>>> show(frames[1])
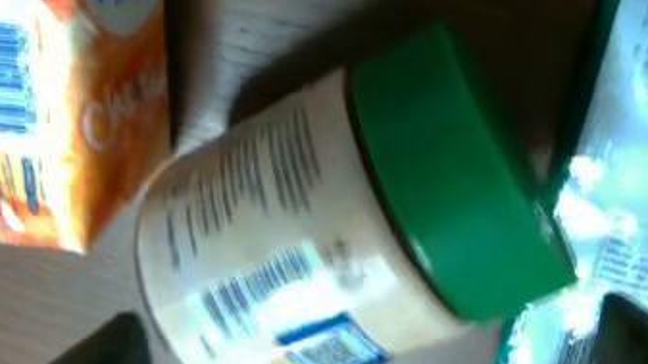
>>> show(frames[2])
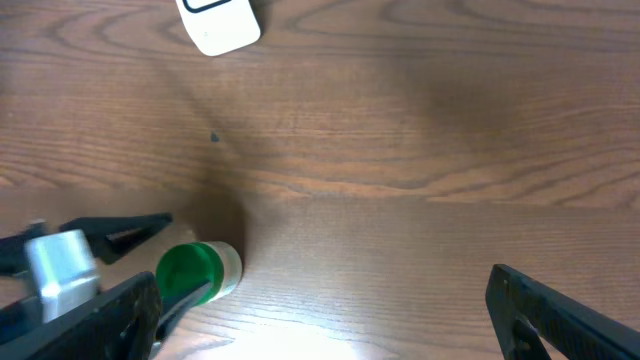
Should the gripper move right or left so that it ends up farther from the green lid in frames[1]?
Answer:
left
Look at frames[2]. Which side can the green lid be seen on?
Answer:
left
